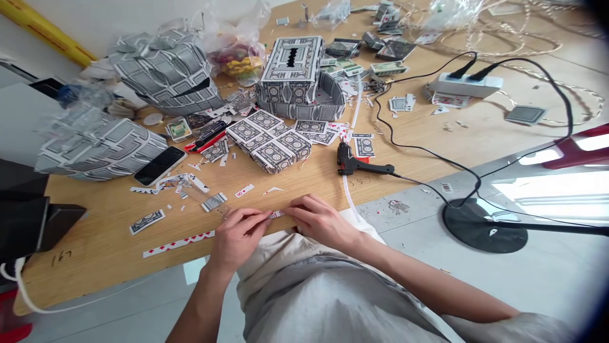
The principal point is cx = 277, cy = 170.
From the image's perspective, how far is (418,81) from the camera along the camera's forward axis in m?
0.43

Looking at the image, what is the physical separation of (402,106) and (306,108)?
270mm

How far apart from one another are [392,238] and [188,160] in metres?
1.22

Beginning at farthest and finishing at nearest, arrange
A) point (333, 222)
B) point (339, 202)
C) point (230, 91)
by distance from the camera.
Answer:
point (230, 91) → point (339, 202) → point (333, 222)

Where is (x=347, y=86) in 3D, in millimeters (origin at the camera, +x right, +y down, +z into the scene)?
(213, -342, 456)

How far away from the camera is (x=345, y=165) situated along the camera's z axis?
32.4 centimetres

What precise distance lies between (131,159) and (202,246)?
1.099ft

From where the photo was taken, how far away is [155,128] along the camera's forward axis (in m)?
0.49

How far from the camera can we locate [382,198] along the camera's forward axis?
99.7 centimetres

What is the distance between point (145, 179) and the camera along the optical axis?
1.547ft

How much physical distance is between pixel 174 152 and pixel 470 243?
5.399ft

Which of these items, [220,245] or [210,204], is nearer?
[220,245]

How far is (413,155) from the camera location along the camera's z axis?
0.34 meters

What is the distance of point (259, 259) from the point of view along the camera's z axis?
0.39m

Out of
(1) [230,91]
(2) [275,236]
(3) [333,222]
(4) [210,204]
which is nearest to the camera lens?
(3) [333,222]

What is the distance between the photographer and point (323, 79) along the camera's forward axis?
0.43 meters

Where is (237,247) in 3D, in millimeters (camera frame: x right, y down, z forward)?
(-67, 168, 248)

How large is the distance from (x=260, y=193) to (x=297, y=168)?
4.75 inches

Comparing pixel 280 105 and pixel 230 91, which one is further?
pixel 230 91

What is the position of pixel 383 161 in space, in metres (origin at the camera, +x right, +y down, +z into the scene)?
(0.243, -0.028, 0.345)

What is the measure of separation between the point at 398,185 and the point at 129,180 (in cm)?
67.8

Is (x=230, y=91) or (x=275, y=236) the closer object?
(x=275, y=236)

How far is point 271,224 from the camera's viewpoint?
310mm
